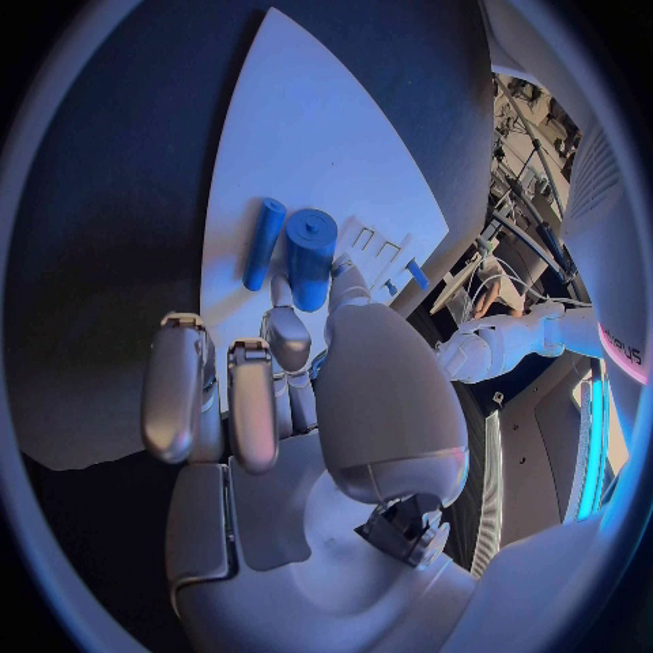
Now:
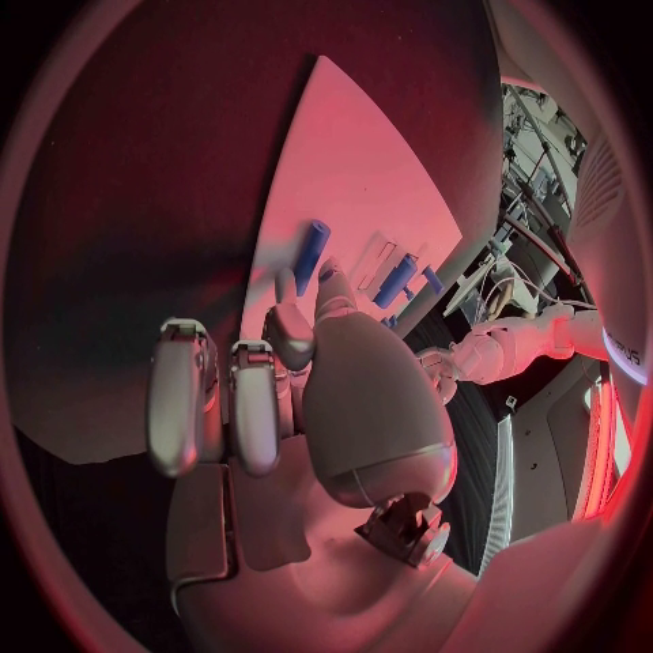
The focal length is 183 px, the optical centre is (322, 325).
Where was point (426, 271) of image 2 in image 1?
[410, 265]
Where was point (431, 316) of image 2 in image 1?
[418, 313]
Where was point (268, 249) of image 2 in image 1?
[217, 233]
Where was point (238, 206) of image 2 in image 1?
[180, 184]
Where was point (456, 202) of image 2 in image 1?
[442, 190]
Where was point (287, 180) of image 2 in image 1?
[234, 150]
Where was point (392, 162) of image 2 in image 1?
[366, 133]
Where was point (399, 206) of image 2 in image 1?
[376, 187]
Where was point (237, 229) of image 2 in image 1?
[181, 211]
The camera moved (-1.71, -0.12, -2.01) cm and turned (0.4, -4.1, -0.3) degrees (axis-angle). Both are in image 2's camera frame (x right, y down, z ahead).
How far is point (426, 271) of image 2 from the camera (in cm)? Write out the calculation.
Same point in image 1: (410, 265)
Lens distortion: too large to triangulate
Depth ≈ 27.8 cm
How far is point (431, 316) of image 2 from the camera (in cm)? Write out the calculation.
Same point in image 1: (418, 313)
Lens distortion: too large to triangulate
Depth ≈ 224.8 cm
